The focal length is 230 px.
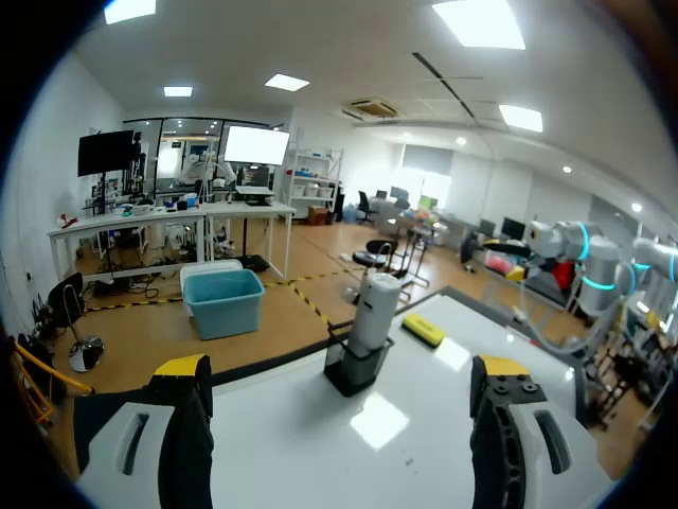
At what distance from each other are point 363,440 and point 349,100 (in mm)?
4455

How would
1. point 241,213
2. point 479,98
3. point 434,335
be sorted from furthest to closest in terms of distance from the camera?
point 479,98
point 241,213
point 434,335

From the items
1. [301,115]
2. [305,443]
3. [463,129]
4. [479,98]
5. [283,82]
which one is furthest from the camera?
[301,115]

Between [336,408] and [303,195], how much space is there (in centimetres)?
460.5

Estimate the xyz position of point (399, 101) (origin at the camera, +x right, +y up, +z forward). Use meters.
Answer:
(0.919, 2.664, 2.938)

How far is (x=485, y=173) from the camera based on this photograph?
3.935 metres

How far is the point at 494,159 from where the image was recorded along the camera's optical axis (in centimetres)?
371.4

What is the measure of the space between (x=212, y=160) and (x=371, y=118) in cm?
359.8

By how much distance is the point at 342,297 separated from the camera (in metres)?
2.161

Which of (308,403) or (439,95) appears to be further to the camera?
(439,95)

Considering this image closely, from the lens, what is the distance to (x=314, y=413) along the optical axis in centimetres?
27.6

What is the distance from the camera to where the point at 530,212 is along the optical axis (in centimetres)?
340.4

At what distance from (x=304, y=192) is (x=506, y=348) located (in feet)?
15.069

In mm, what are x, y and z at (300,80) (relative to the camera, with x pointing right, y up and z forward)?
(-671, 2780, 2544)

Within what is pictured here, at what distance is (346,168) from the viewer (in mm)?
5253

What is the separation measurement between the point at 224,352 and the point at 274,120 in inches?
209.26

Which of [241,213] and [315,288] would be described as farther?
[315,288]

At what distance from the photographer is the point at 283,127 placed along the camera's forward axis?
428.4 centimetres

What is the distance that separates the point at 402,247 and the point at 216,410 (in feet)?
13.050

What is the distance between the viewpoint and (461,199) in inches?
175.75

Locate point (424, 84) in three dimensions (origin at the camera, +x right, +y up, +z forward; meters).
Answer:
(1.052, 2.343, 2.126)

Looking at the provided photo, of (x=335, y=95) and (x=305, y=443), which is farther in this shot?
(x=335, y=95)

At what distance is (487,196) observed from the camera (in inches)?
158.29
